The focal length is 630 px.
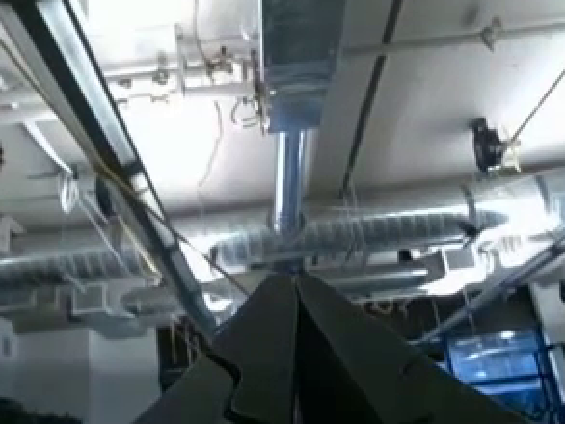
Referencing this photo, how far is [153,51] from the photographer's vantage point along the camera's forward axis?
109.17 inches

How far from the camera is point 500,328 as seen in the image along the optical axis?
17.063 ft

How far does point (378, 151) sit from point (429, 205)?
693mm

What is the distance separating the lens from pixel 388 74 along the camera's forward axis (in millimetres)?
3221

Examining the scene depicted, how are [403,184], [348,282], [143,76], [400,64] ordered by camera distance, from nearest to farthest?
[143,76]
[400,64]
[403,184]
[348,282]

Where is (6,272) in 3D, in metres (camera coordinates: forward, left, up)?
(4.117, 1.866, -0.411)

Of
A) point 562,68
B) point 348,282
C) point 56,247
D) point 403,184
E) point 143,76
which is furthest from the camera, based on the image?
point 348,282

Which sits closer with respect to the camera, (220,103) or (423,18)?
(423,18)

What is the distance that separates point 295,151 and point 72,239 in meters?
1.760

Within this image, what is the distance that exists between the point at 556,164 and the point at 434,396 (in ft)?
15.539

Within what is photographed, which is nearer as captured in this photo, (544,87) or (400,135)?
(544,87)

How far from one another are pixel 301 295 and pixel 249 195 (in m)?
4.132

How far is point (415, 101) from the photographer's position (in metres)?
3.479

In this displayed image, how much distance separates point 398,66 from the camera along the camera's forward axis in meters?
3.181

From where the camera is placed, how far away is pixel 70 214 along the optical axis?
4.013 m

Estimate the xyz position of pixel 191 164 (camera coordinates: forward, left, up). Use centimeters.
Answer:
(371.5, 54.7, 28.3)

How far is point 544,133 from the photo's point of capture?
4014 mm

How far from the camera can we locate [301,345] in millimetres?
90

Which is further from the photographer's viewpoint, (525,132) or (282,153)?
(525,132)

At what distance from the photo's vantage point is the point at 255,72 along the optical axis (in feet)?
9.793

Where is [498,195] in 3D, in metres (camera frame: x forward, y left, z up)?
(4.389, -1.465, 0.115)

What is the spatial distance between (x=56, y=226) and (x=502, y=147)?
291.2 cm

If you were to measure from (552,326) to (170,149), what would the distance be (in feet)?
11.355
